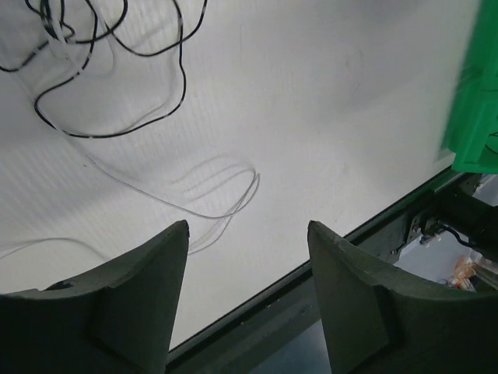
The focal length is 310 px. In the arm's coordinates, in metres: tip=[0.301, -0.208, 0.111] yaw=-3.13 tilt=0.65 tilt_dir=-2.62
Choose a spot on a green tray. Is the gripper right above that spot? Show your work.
Green tray: pixel (471, 138)
Going straight down, the gripper lands at: (175, 156)
Offset right in the image: about 0.380 m
Offset up in the image: about -0.064 m (as if seen from straight overhead; perspective puts the point's pixel above the landing spot)
Image right, in the arm's axes = (cos(yaw), sin(yaw)) = (cos(-3.13), sin(-3.13)) = (-1.000, -0.012)
Image up, in the arm's axes = (-sin(yaw), cos(yaw)) = (0.012, -1.000)
Move = offset right * image right + offset up * image up = 0.380 * (-1.000, -0.012) + (-0.064) * (0.012, -1.000) = (-0.381, 0.059) m
Target = tip + move = (0.301, -0.208) + (-0.381, 0.059) = (-0.080, -0.149) m
Length of the move = sqrt((-0.381)^2 + 0.059^2) = 0.386 m
Lined up (within 0.02 m)? 0.386 >= 0.02, so no
